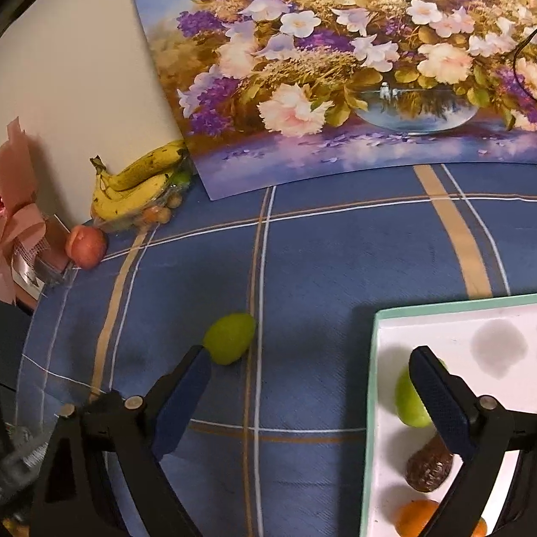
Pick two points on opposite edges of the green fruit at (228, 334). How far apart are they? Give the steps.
True span ~ 3.5 cm
Edges: (215, 321), (245, 351)
Span in the image = sqrt((245 - 215)**2 + (351 - 321)**2) = 42 px
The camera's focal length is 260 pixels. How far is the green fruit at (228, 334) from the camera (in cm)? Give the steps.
Depth = focal length * true span / span in the image = 260 * 3.5 / 42 = 21.7 cm
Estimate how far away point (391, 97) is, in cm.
24.6
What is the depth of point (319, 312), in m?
0.226
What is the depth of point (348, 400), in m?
0.184
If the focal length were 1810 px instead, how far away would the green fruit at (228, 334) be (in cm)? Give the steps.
Depth = focal length * true span / span in the image = 1810 * 3.5 / 42 = 150.8 cm
